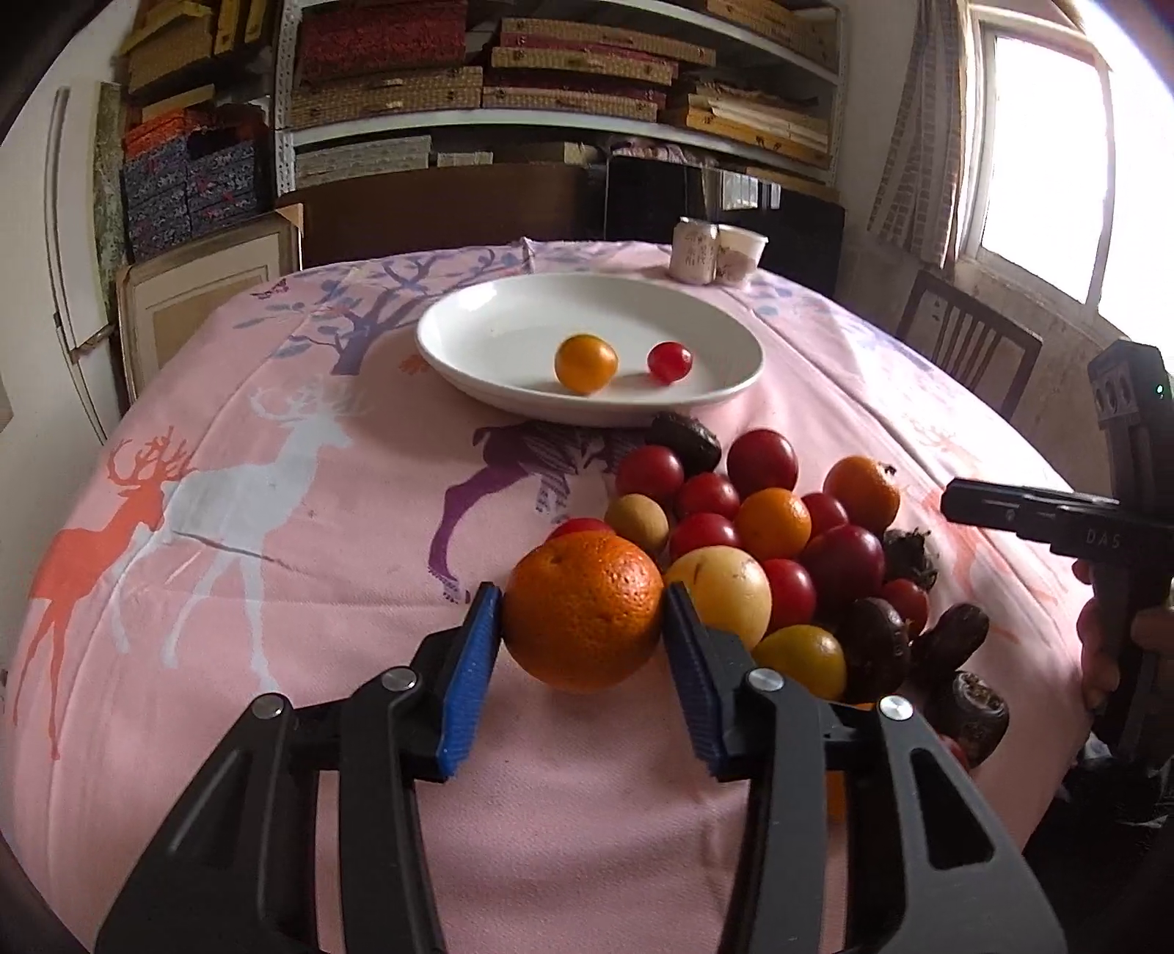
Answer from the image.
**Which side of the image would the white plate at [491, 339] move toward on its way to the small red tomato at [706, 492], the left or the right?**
Right

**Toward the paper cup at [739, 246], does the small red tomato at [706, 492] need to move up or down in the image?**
Up

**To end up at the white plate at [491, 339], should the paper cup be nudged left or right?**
Left

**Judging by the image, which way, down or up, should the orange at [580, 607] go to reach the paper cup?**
Up

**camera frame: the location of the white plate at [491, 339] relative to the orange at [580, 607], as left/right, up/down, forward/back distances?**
Left 7.2 centimetres, up 14.7 centimetres, forward 24.1 centimetres

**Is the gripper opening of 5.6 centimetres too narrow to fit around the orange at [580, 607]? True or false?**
False

